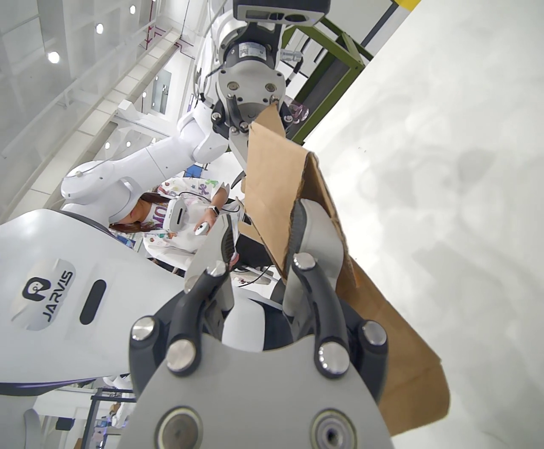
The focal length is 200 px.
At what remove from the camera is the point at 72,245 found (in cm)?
31.7

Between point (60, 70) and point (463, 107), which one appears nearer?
point (463, 107)

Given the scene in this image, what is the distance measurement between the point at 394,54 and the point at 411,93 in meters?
0.12

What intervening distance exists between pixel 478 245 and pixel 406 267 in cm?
9.0

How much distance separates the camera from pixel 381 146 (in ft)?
1.20

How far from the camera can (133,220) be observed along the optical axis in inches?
34.12

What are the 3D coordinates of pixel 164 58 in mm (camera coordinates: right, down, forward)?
(-2729, -4290, 5296)

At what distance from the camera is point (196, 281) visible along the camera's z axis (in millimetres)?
83

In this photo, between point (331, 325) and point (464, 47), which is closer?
point (331, 325)

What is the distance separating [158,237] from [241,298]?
551 millimetres

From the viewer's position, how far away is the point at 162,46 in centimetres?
532.3

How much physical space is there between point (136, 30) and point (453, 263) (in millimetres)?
7927

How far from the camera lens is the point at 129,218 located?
0.85 m

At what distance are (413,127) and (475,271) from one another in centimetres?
23.4

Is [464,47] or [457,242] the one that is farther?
[464,47]

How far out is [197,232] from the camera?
925 mm

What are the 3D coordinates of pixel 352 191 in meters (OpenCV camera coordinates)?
(0.182, -0.050, 0.415)

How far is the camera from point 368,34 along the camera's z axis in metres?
1.33

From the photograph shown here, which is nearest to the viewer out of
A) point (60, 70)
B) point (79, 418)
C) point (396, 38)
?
point (396, 38)

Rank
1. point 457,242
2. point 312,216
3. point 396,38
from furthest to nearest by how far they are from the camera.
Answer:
point 396,38 > point 457,242 > point 312,216

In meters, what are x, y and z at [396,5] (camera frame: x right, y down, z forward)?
(0.893, -1.414, 1.196)

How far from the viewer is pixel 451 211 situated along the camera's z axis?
0.24 metres

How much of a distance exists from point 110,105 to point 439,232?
655.7 cm
